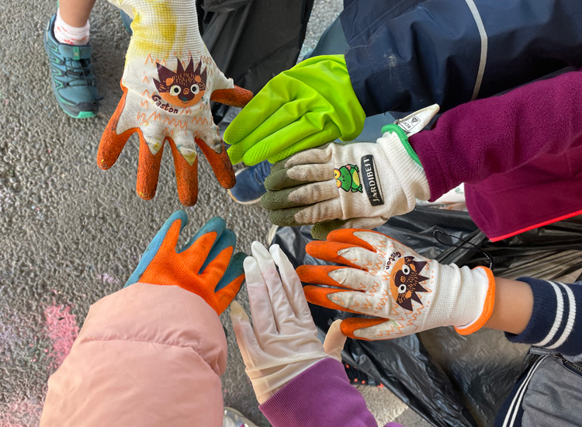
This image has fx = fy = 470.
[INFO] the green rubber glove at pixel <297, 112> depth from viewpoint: 19.3 inches.
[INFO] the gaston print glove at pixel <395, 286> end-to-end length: 8.0 inches.
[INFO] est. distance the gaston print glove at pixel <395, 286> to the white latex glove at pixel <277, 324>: 5.5 inches.
